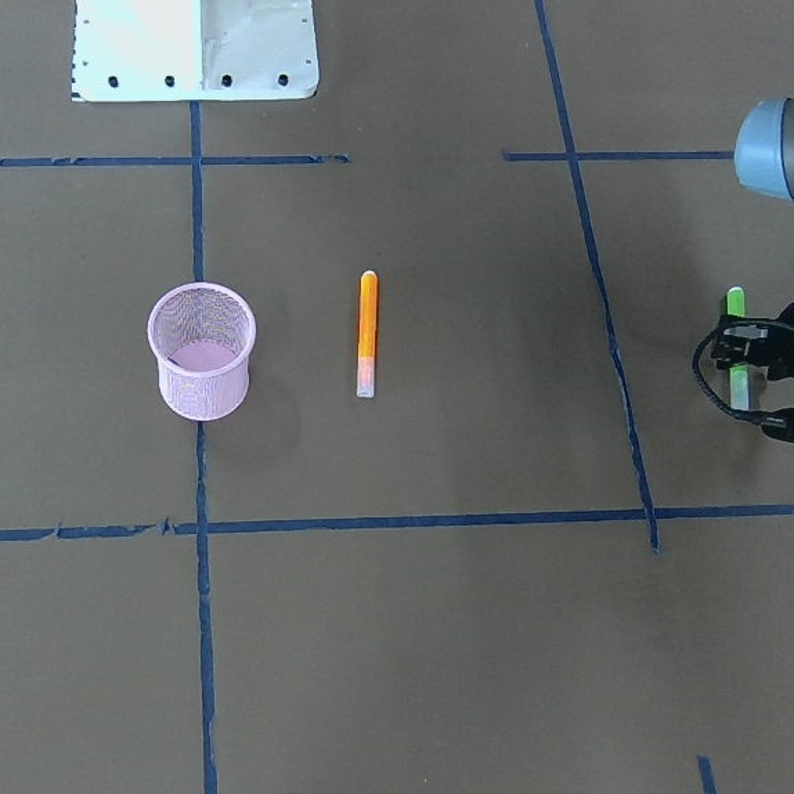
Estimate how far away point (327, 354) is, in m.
0.910
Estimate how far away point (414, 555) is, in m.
0.838
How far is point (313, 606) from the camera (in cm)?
81.2
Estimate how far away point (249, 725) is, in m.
0.770
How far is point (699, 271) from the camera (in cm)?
96.8
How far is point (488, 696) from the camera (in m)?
0.787
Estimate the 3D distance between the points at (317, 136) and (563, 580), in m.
0.518
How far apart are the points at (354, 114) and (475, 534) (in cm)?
47.5
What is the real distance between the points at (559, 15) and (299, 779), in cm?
88.5
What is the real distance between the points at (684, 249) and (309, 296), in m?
0.390
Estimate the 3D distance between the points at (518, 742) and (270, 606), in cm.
22.9
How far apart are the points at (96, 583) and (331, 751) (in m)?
0.239
